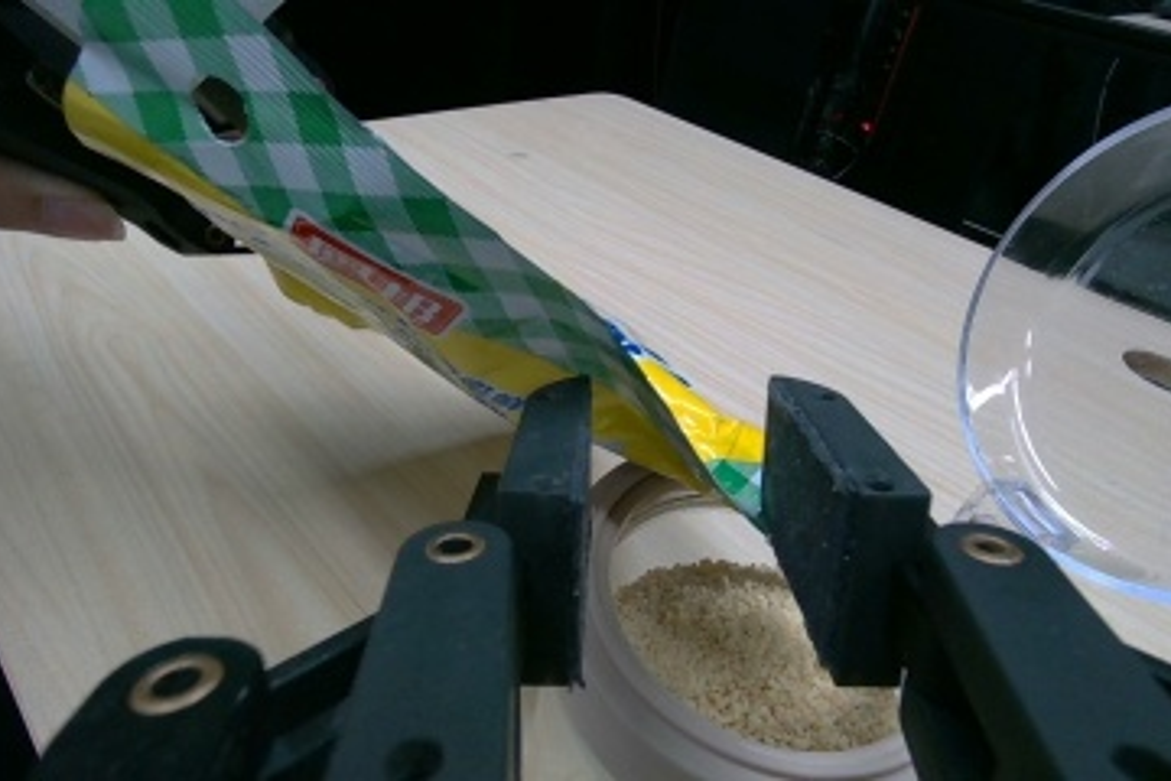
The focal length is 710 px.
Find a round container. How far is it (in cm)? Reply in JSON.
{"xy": [1133, 369], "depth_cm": 13.4}
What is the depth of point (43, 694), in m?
0.19
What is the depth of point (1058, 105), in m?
1.61
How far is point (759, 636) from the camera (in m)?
0.14
